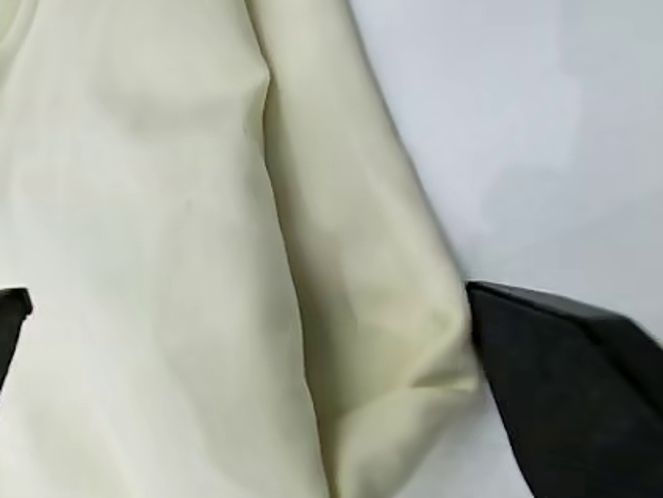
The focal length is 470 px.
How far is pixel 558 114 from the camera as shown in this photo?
104 mm

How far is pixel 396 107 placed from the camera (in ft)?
0.39

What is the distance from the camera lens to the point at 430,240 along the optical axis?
0.11 metres

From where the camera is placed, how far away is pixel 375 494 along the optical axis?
0.299ft

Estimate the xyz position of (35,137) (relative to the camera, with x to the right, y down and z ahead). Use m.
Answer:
(-0.118, -0.045, 0.184)

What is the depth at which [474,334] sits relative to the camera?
9.1 cm

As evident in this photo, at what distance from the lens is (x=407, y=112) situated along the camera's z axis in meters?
0.12

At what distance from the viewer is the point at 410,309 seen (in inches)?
4.22

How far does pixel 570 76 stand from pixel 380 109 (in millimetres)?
38

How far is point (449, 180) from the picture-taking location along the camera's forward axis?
111 millimetres

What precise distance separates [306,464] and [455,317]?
40 millimetres

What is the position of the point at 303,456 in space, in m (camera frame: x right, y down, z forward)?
(-0.005, 0.040, 0.090)

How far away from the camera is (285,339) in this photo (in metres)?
0.10

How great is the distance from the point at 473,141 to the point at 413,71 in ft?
0.08

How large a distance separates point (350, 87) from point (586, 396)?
0.08m

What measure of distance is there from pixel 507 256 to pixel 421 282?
18 mm

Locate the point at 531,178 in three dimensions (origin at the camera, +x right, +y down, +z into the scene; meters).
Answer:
(0.041, -0.014, 0.105)
